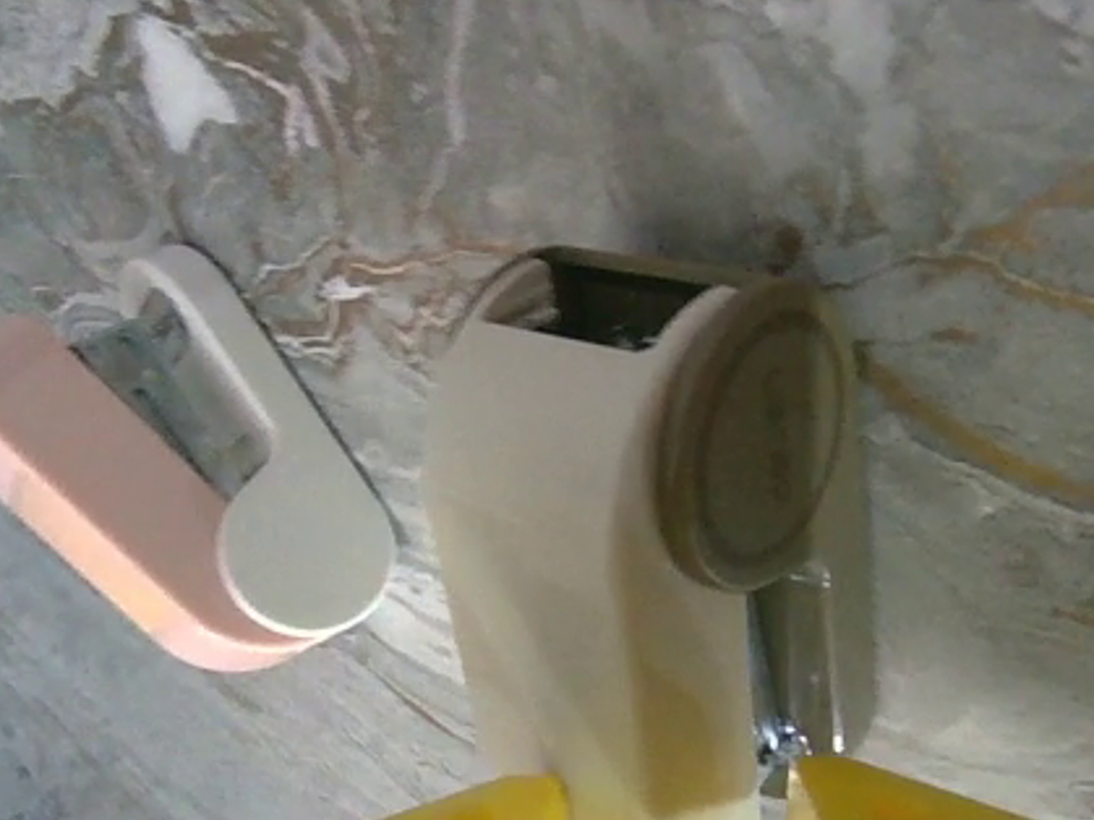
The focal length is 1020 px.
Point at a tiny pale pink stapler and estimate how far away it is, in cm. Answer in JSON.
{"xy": [160, 450], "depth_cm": 14.3}
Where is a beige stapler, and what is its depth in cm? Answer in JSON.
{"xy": [648, 500], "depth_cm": 7.4}
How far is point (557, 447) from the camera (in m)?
0.08
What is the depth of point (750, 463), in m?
0.08
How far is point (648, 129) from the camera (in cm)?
9.3
